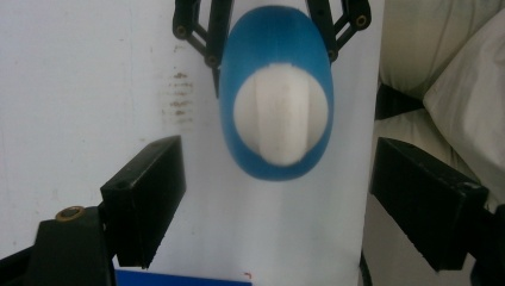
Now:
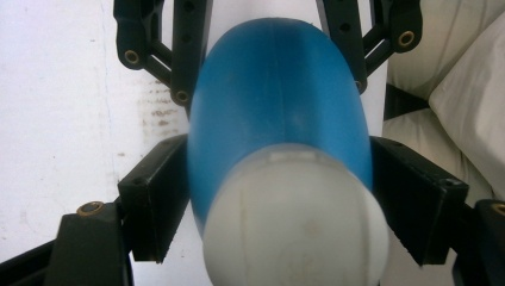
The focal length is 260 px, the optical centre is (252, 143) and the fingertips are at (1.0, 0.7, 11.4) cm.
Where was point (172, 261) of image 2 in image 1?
[183, 238]
